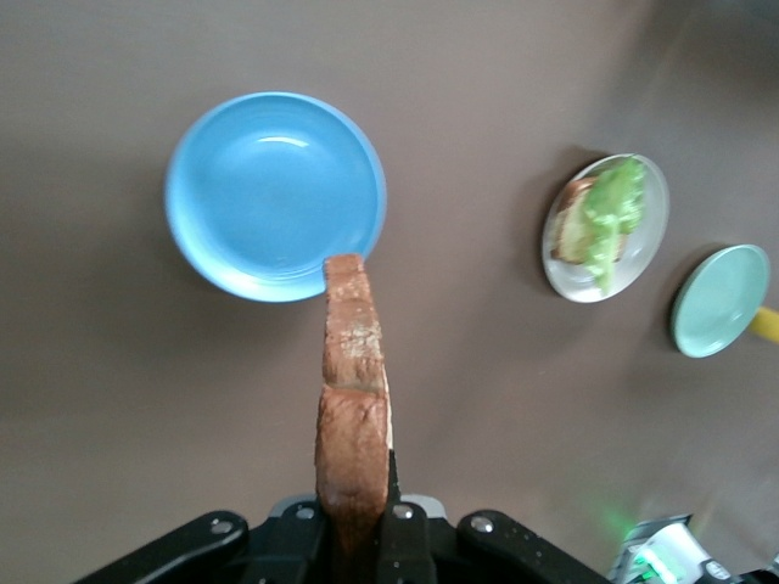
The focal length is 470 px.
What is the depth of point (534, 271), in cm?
62.3
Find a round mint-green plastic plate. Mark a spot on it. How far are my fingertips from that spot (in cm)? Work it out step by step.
Where the fingertips would meet: at (364, 475), depth: about 16.4 cm
Round mint-green plastic plate: at (721, 302), depth: about 78.7 cm
Forward = object depth - fingertip depth = 78.7 - 16.4 = 62.3 cm
Right of the fingertips: about 56.2 cm
Down from the fingertips: about -5.3 cm
Total distance = sqrt(forward^2 + right^2 + down^2) = sqrt(62.3^2 + 56.2^2 + (-5.3)^2) = 84.1 cm
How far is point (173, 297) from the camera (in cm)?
46.5
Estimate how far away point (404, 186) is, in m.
0.510
